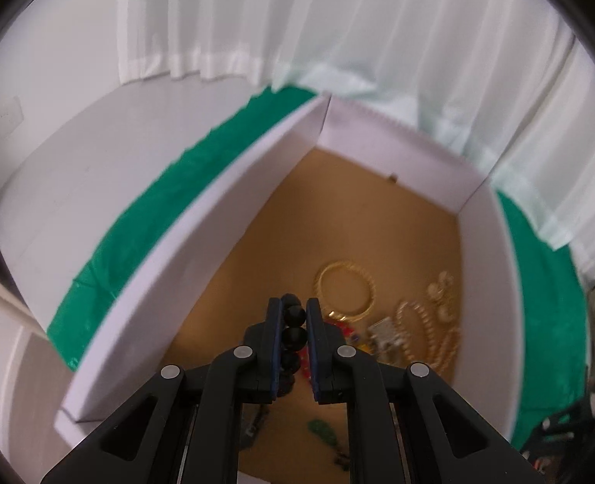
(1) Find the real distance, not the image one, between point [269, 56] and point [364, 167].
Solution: 40.1 cm
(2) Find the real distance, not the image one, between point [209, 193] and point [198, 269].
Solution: 6.3 cm
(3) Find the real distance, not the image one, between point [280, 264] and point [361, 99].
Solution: 48.4 cm
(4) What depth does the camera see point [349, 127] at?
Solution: 33.9 cm
